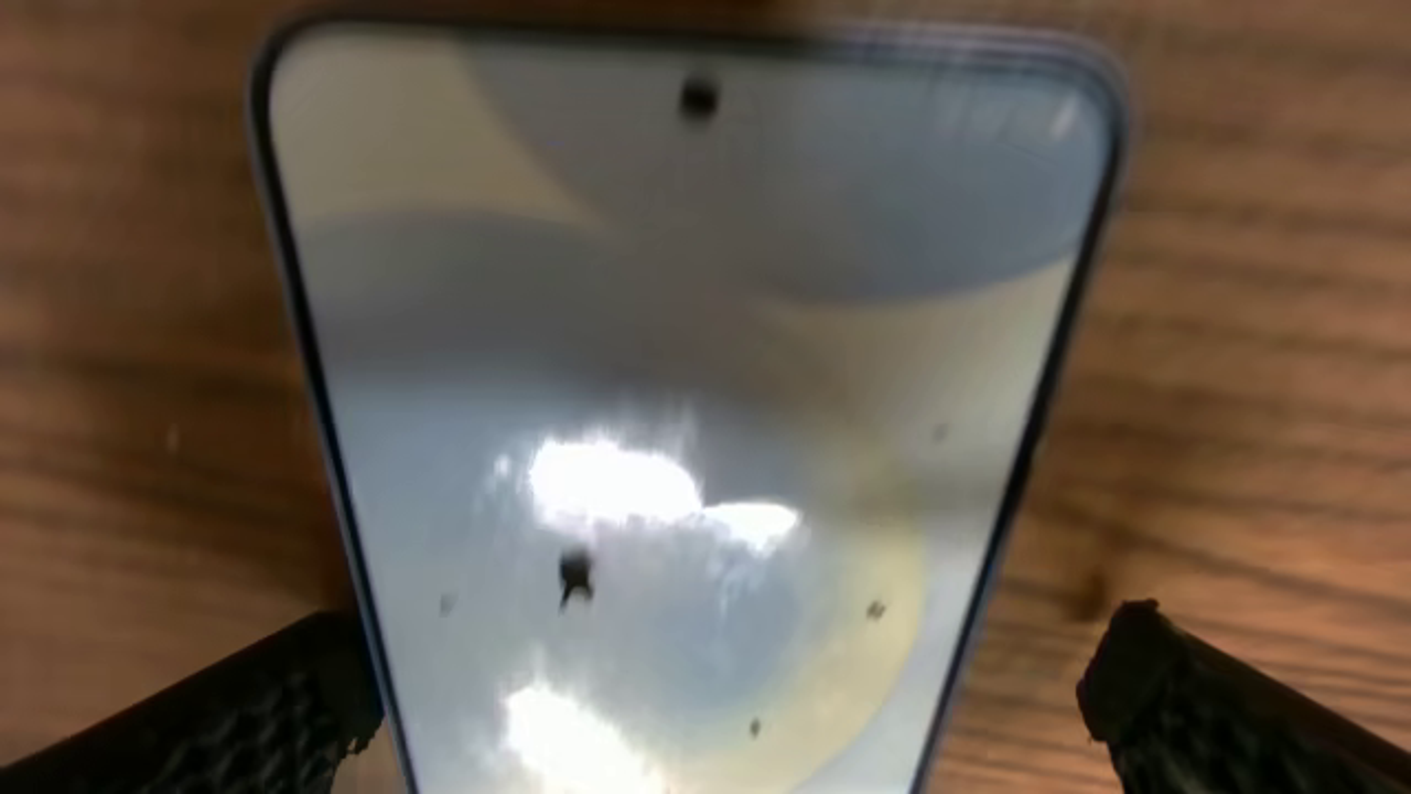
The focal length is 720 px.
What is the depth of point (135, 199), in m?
0.07
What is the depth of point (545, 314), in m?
0.07
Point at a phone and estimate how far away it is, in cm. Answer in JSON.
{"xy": [688, 263], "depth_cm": 7.2}
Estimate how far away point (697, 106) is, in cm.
6.5
